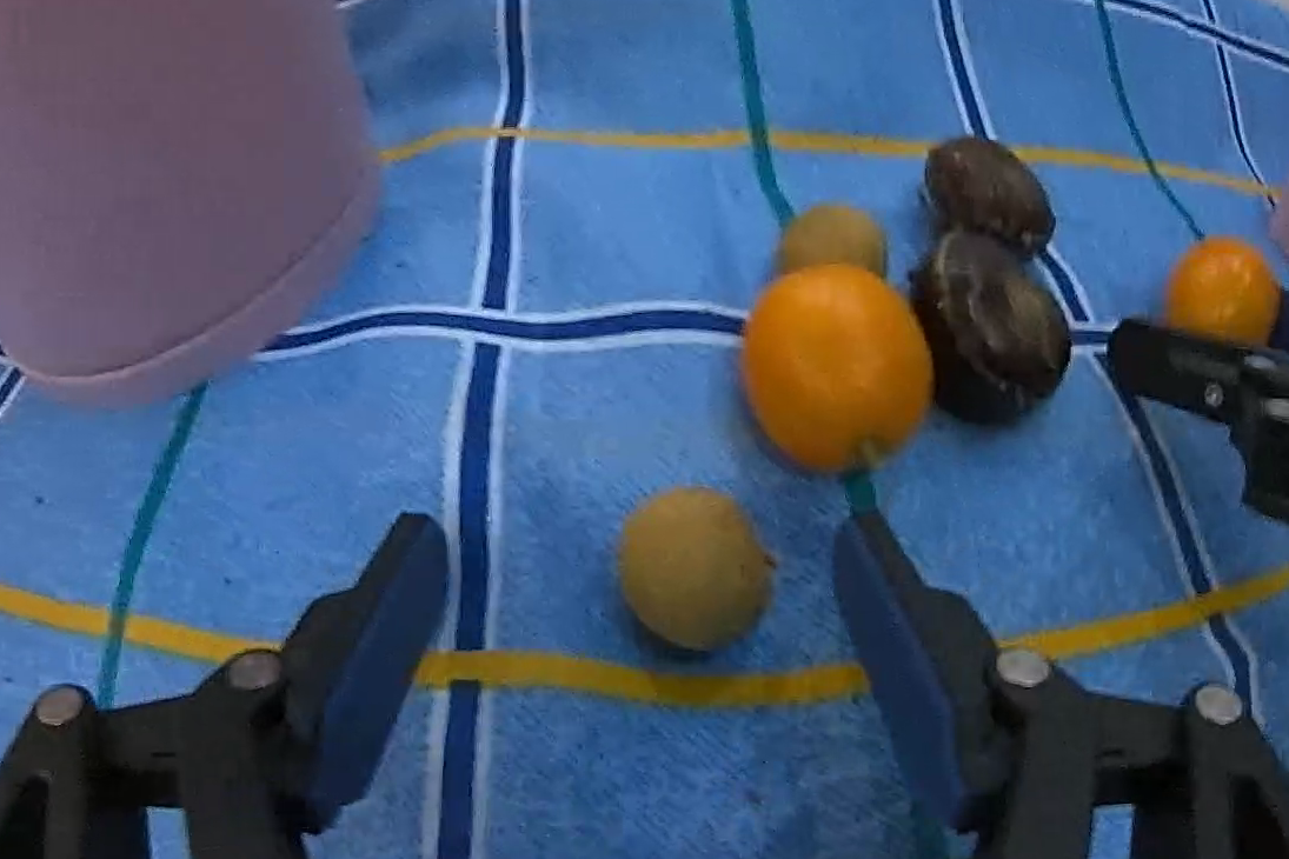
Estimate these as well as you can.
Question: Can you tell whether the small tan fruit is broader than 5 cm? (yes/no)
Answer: No.

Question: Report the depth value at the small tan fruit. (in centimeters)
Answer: Around 11.0 cm.

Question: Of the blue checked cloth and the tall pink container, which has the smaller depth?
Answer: The tall pink container.

